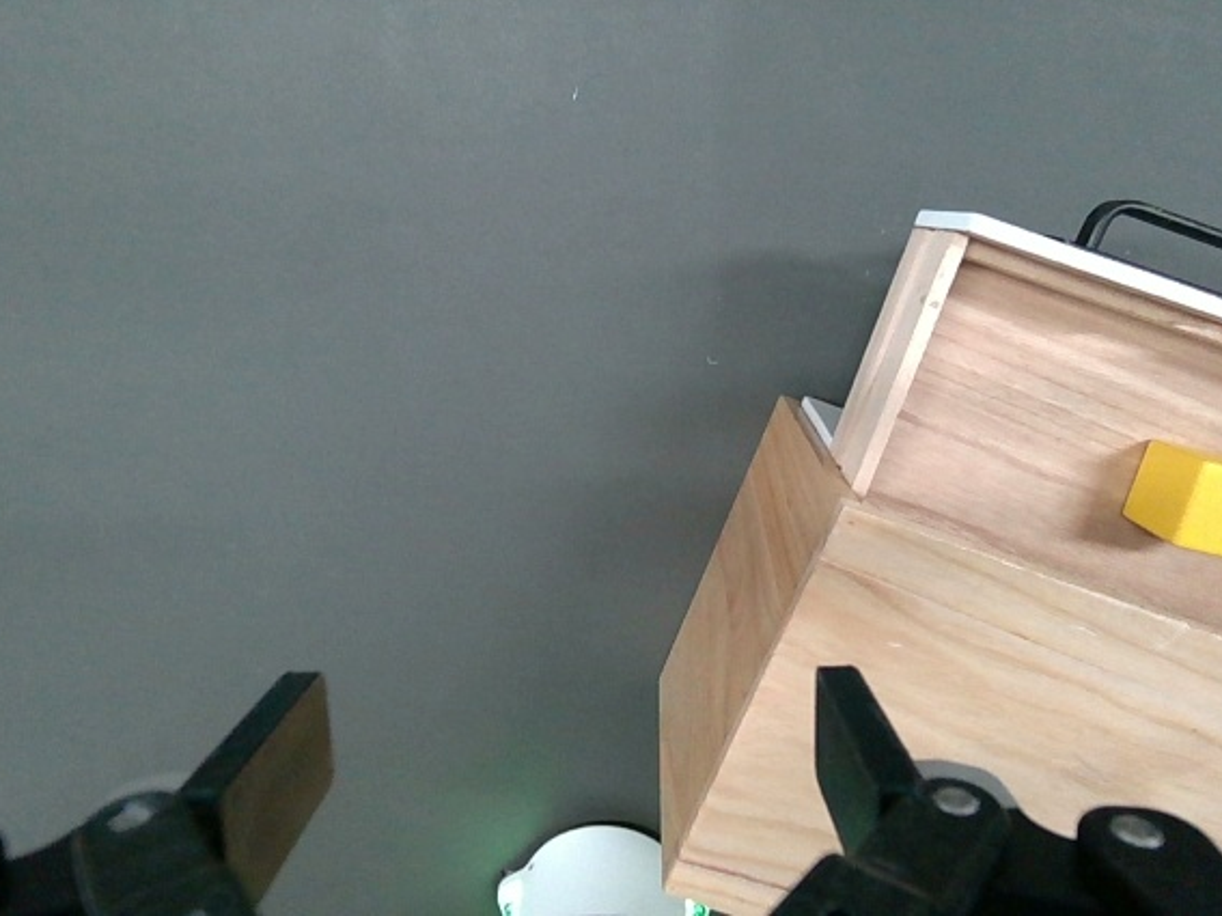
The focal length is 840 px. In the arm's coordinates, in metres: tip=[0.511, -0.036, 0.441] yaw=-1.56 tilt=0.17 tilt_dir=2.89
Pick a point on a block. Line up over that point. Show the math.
Block: pixel (1210, 503)
Spot straight below the gripper: (640, 338)
Gap right in the picture ≈ 0.311 m
Gap up in the picture ≈ -0.064 m
Picture right, in the arm's axes = (cos(yaw), sin(yaw)) = (cos(-1.56), sin(-1.56)) = (0.011, -1.000)
Picture up, in the arm's axes = (-sin(yaw), cos(yaw)) = (1.000, 0.011)
Move = gap right × picture right + gap up × picture up = 0.311 × (0.011, -1.000) + (-0.064) × (1.000, 0.011) = (-0.061, -0.312) m
Goal = tip + move = (0.511, -0.036) + (-0.061, -0.312) = (0.450, -0.348) m
Distance to move = √((-0.061)² + (-0.312)²) = 0.318 m
Lined up already (within 0.02 m)? 0.318 ≥ 0.02, so no
